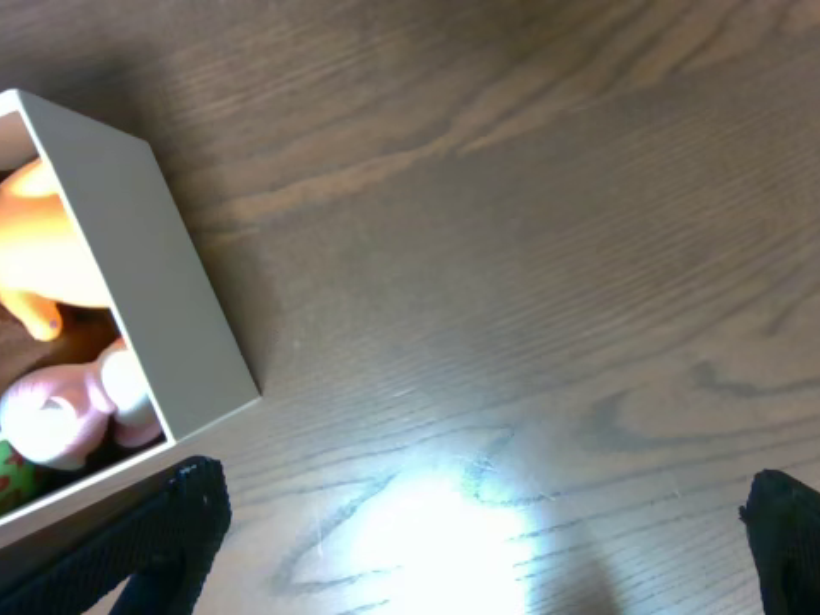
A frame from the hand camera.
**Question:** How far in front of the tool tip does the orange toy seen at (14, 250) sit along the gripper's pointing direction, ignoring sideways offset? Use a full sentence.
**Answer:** Along the gripper's pointing direction, the orange toy seen at (14, 250) lies ahead of the fingertips by 0.205 m.

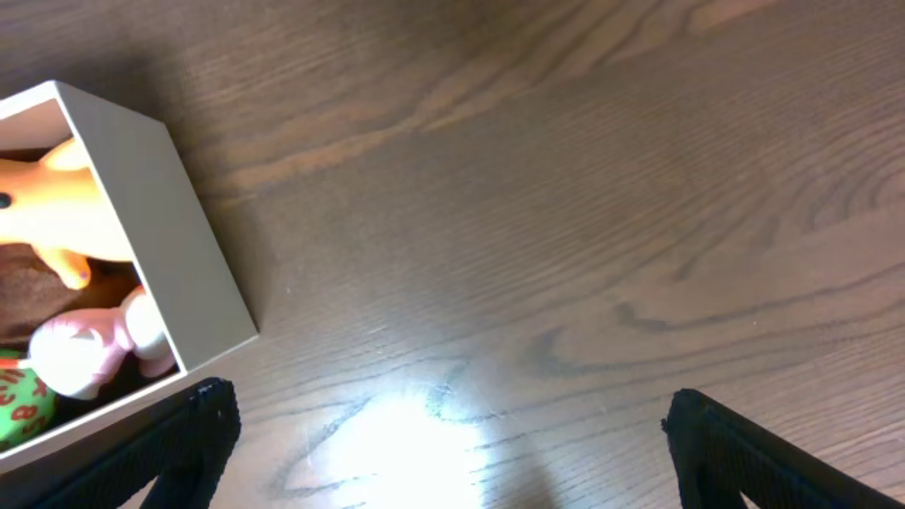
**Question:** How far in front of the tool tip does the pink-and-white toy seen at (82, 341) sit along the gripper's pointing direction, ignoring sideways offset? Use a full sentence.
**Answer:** Along the gripper's pointing direction, the pink-and-white toy seen at (82, 341) lies ahead of the fingertips by 0.164 m.

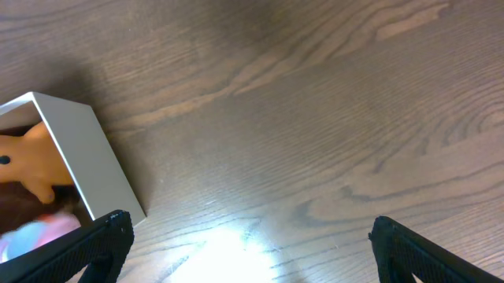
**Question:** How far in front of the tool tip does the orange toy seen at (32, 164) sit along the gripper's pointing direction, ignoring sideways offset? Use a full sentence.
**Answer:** Along the gripper's pointing direction, the orange toy seen at (32, 164) lies ahead of the fingertips by 0.190 m.

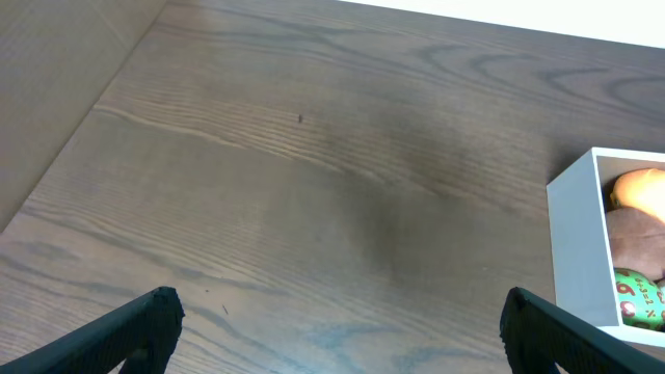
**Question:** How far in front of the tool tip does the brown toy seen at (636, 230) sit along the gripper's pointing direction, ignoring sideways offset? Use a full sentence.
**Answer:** Along the gripper's pointing direction, the brown toy seen at (636, 230) lies ahead of the fingertips by 0.221 m.

